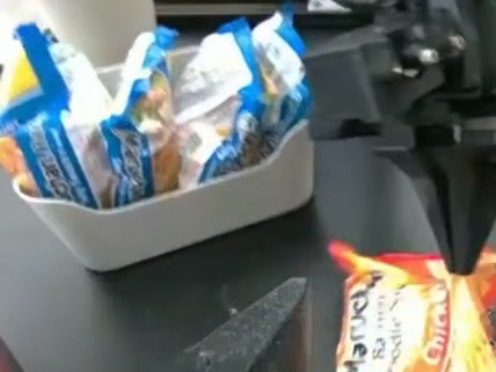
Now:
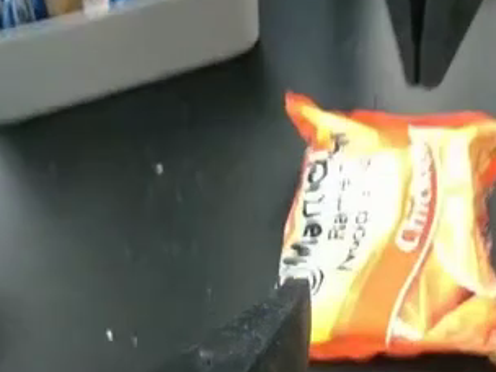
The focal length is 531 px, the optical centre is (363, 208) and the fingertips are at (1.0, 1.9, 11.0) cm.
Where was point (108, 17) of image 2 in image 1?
[197, 189]
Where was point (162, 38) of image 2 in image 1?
[237, 201]
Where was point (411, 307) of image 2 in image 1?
out of view
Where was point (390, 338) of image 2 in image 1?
out of view
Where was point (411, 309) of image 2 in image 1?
out of view
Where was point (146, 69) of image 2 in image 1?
[221, 224]
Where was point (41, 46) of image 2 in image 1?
[146, 213]
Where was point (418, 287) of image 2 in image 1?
out of view
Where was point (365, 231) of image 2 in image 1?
[400, 351]
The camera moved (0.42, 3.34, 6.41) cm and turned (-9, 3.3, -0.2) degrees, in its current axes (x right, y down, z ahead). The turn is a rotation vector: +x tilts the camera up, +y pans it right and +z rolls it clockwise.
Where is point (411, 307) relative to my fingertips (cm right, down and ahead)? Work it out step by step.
Same point in image 1: out of view, so can't triangulate
Depth by eye ≈ 20.2 cm
Right of the camera = (x - centre x) × depth / focal length = (411 - 363) × 20.2 / 531 = 1.8 cm
Down from the camera = (y - centre y) × depth / focal length = (307 - 208) × 20.2 / 531 = 3.8 cm
Offset = (right, down, depth) - fingertips = (1.8, 3.8, 20.2) - (1.0, 1.9, 11.0) = (0.8, 1.9, 9.2) cm
Between the fingers? no
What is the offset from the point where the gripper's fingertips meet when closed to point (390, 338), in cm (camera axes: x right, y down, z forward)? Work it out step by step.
Same point in image 1: out of view, so can't triangulate
Depth by eye ≈ 20.2 cm
Right of the camera = (x - centre x) × depth / focal length = (390 - 363) × 20.2 / 531 = 1.0 cm
Down from the camera = (y - centre y) × depth / focal length = (338 - 208) × 20.2 / 531 = 4.9 cm
Offset = (right, down, depth) - fingertips = (1.0, 4.9, 20.2) - (1.0, 1.9, 11.0) = (0.0, 3.0, 9.2) cm
Between the fingers? no
